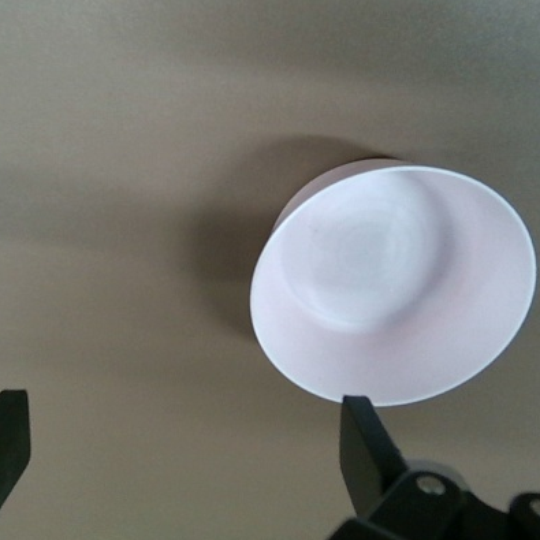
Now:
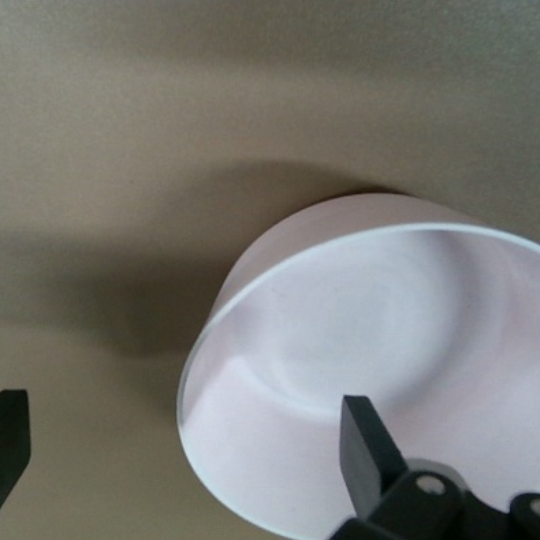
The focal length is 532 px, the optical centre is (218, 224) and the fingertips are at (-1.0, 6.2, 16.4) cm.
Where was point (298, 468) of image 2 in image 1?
[325, 357]
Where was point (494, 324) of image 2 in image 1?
[461, 255]
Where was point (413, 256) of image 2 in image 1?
[406, 201]
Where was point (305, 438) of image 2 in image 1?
[329, 339]
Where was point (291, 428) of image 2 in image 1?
[320, 333]
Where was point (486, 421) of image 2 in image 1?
[451, 330]
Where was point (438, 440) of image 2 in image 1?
[418, 345]
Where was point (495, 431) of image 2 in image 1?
[456, 335]
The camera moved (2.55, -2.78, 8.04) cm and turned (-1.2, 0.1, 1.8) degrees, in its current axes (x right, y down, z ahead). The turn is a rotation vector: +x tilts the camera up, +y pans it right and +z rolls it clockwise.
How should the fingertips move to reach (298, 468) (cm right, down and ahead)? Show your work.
Same point in image 1: (325, 357)
Lens distortion: small
Without the rotation = (325, 357) rotated by (1.2, -0.1, -1.8) degrees = (327, 342)
Shift in y = 342 - 468 = -126 px
Pixels from centre = 342 - 224 = 118 px
Depth = (focal length * move down - pixels from centre * move ahead) / shift = (532 * (-2.78) - 118 * 8.04) / (-126) = (-1478.96 - 948.72) / (-126) = -2427.68 / (-126) = 19.3 cm
Right of the camera = (x - centre x) * depth / focal length = (298 - 218) * 19.3 / 532 = 2.9 cm
Down from the camera = (y - centre y) * depth / focal length = (468 - 224) * 19.3 / 532 = 8.9 cm
Offset = (right, down, depth) - fingertips = (2.9, 8.9, 19.3) - (-1.0, 6.2, 16.4) = (3.9, 2.7, 2.9) cm
Between the fingers? no
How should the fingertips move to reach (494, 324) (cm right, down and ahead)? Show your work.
Same point in image 1: (461, 255)
Lens distortion: small
Without the rotation = (461, 255) rotated by (1.2, -0.1, -1.8) degrees = (460, 236)
Shift in y = 236 - 324 = -88 px
Pixels from centre = 236 - 224 = 12 px
Depth = (focal length * move down - pixels from centre * move ahead) / shift = (532 * (-2.78) - 12 * 8.04) / (-88) = (-1478.96 - 96.48) / (-88) = -1575.44 / (-88) = 17.9 cm
Right of the camera = (x - centre x) * depth / focal length = (494 - 218) * 17.9 / 532 = 9.3 cm
Down from the camera = (y - centre y) * depth / focal length = (324 - 224) * 17.9 / 532 = 3.4 cm
Offset = (right, down, depth) - fingertips = (9.3, 3.4, 17.9) - (-1.0, 6.2, 16.4) = (10.3, -2.8, 1.5) cm
Between the fingers? no
